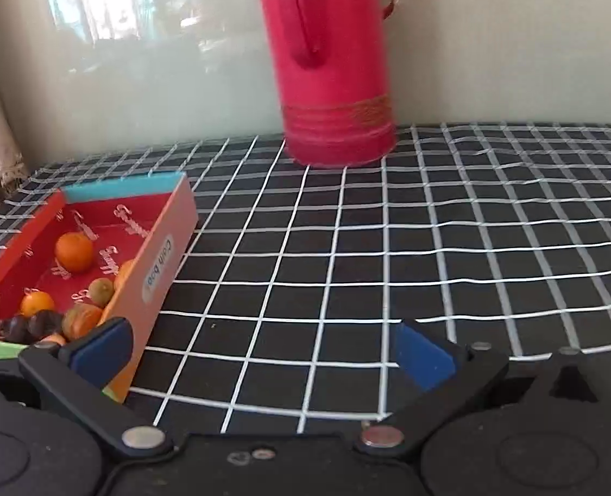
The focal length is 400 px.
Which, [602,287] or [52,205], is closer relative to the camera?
[602,287]

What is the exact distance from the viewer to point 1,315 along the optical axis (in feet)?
0.993

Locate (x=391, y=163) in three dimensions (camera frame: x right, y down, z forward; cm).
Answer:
(10.6, -10.2, 47.9)

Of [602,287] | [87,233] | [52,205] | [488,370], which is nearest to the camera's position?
[488,370]

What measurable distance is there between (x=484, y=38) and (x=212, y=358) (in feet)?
1.798

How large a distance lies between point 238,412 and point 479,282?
20.4cm

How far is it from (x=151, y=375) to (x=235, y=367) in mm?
63

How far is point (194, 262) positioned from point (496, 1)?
0.536 m

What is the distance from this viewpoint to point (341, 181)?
18.02 inches

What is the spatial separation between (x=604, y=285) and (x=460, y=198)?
0.177 metres

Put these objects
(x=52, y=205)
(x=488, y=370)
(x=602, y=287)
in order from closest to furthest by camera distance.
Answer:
(x=488, y=370)
(x=602, y=287)
(x=52, y=205)

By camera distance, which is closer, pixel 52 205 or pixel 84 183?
pixel 52 205

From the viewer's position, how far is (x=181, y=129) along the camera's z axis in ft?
2.114

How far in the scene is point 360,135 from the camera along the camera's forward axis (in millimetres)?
468

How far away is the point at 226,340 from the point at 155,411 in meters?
0.075

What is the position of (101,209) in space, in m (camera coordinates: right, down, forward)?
(-0.236, -0.043, 0.427)

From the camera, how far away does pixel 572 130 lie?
497 mm

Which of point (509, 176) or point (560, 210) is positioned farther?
point (509, 176)

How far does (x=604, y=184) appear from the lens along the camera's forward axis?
0.379 meters

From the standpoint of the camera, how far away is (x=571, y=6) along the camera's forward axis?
1.407 feet

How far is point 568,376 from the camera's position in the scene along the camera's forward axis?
7.6 centimetres

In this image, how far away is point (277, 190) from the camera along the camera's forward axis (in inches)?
18.24

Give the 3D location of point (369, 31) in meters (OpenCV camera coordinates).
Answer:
(0.077, -0.243, 0.410)
